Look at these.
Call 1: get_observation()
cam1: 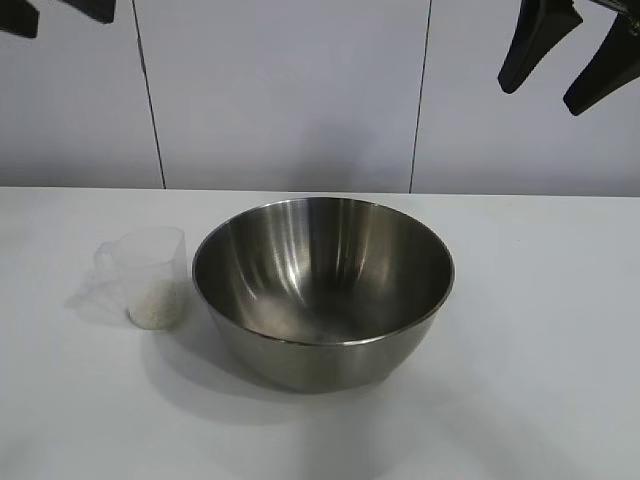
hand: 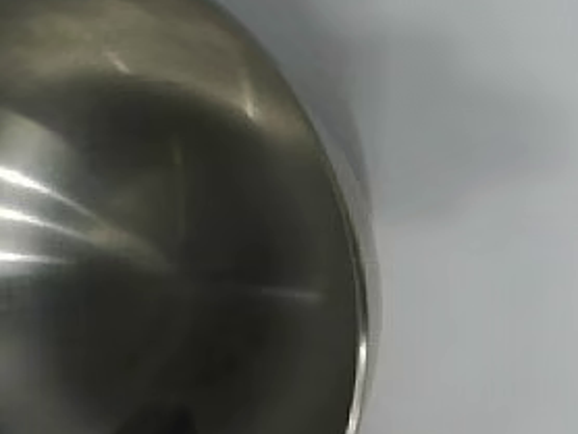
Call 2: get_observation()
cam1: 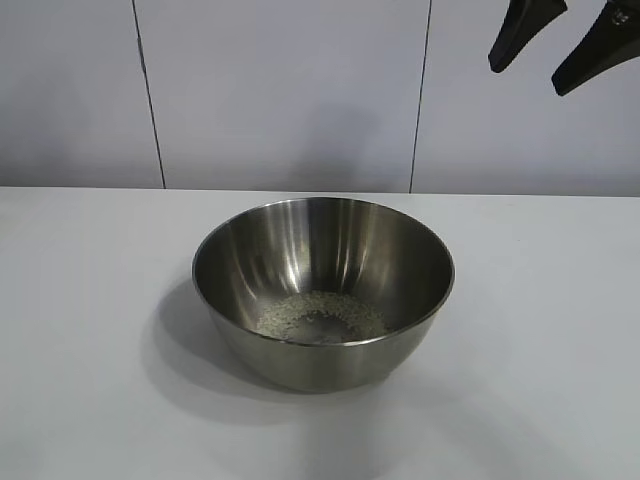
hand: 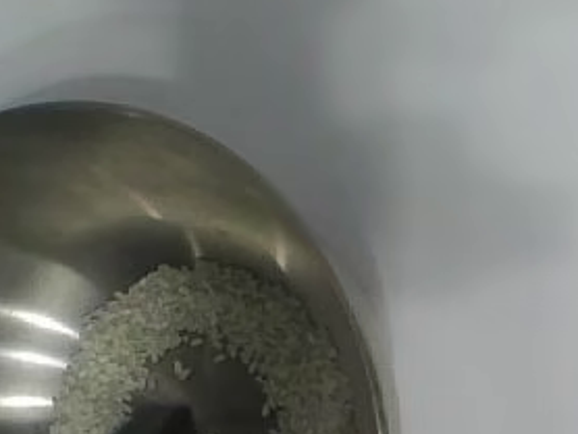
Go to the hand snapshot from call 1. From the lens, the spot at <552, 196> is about 9.1 inches away.
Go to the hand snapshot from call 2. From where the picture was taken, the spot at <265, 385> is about 10.3 inches away.
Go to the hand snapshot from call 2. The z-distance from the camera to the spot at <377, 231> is 10.2 inches.
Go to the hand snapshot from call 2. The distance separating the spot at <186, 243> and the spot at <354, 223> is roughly 1.7 inches.
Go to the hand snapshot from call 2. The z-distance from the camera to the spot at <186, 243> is 10.7 inches.
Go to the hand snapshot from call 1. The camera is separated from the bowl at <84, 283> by 10.4 inches.
